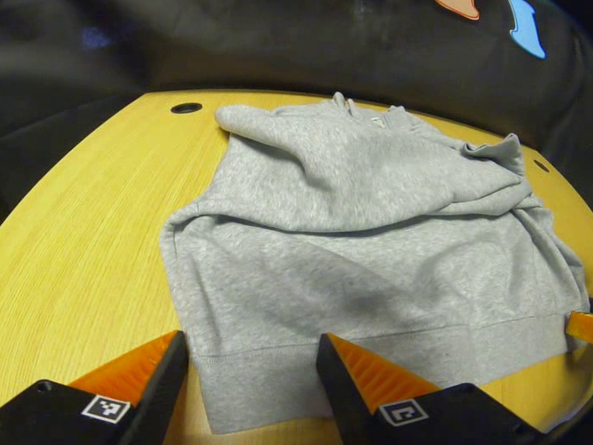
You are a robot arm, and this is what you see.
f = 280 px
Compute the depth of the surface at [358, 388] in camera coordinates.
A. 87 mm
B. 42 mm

A

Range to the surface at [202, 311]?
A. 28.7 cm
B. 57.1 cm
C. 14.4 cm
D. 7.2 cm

C

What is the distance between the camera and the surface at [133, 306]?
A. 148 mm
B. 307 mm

A

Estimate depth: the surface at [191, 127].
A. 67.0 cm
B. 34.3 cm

B

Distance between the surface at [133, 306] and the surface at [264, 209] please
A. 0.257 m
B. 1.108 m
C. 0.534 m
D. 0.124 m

D

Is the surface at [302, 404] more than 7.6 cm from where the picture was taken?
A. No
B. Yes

B

